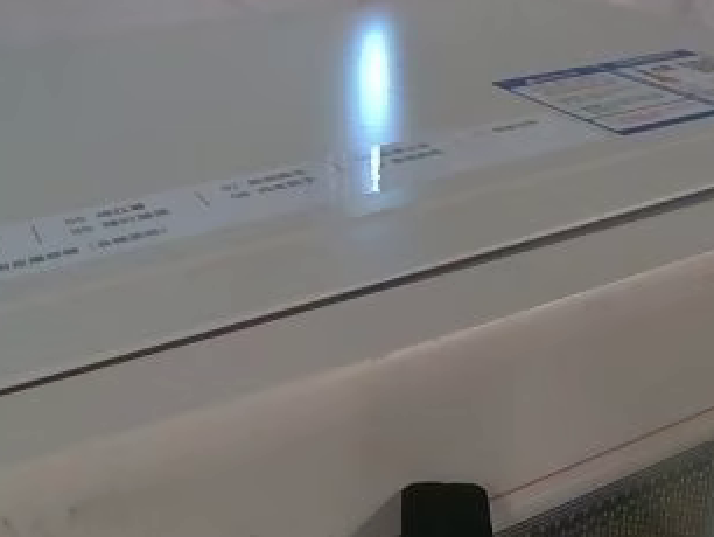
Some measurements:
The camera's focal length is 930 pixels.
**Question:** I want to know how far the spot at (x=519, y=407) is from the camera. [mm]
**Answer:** It's 185 millimeters away.

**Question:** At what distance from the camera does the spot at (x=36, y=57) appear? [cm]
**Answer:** It's 39.0 centimeters away.

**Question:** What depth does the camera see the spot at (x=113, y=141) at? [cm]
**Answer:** Looks like 27.5 centimeters.

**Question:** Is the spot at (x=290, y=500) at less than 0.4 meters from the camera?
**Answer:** yes

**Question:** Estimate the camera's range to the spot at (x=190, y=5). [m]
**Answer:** 0.476 meters.

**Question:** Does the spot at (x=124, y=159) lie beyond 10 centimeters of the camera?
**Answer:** yes

